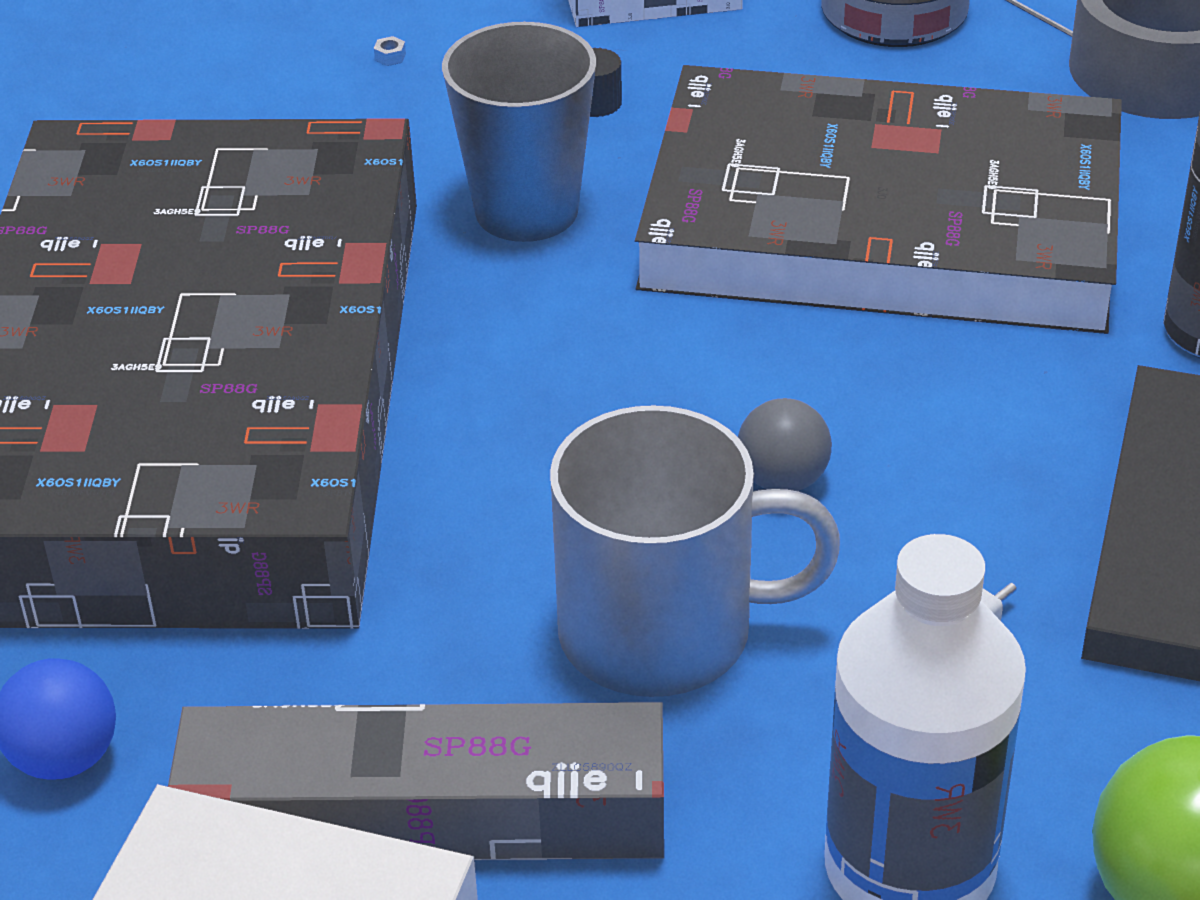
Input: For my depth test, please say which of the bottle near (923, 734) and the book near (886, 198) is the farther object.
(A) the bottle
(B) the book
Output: (B) the book
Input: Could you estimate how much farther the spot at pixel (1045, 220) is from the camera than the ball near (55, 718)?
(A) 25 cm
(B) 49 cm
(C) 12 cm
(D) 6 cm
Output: (A) 25 cm
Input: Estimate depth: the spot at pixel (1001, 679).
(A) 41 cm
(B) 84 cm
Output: (B) 84 cm
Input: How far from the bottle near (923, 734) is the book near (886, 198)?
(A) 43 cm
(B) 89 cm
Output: (A) 43 cm
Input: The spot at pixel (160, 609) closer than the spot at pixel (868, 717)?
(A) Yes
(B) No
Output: (B) No
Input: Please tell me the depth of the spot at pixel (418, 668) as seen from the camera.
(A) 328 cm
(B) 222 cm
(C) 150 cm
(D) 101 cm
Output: (D) 101 cm
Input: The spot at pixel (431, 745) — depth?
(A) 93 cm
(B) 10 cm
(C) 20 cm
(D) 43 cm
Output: (A) 93 cm
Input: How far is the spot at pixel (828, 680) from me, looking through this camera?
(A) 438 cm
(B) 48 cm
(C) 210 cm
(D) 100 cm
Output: (D) 100 cm
